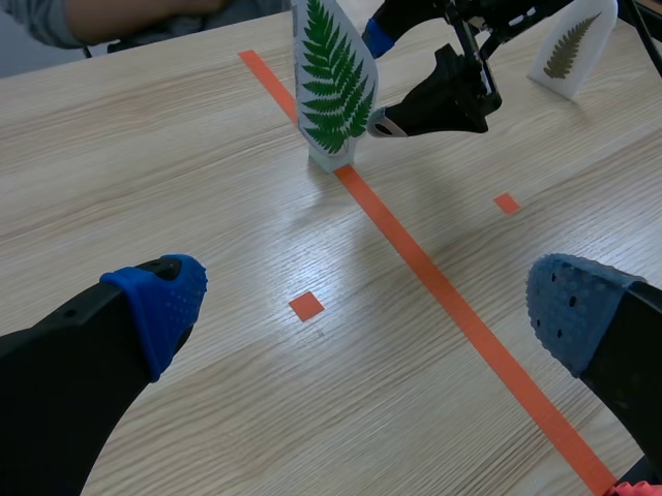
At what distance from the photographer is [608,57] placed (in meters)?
0.489

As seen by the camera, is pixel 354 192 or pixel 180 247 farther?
pixel 354 192

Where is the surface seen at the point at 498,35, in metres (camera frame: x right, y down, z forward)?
(0.107, -0.144, 0.264)

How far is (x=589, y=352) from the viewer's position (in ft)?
0.276

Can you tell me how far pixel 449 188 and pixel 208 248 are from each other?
214 mm

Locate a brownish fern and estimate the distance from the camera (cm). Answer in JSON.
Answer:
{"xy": [568, 47], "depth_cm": 41.3}

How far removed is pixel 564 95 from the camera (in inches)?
17.45

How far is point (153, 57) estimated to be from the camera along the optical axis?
43.7cm

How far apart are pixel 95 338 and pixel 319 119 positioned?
0.871 ft

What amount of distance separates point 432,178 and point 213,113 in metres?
0.221

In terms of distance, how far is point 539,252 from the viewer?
0.335 metres

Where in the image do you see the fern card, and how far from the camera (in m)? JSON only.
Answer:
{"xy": [333, 78], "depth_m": 0.282}

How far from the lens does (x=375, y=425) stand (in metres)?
0.258

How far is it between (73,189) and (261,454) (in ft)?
0.873

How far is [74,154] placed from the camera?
0.360 meters

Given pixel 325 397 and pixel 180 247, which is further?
pixel 180 247

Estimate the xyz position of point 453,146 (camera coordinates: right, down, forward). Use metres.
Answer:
(0.115, -0.106, 0.393)

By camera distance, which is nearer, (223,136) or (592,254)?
(592,254)

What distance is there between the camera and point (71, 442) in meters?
0.071
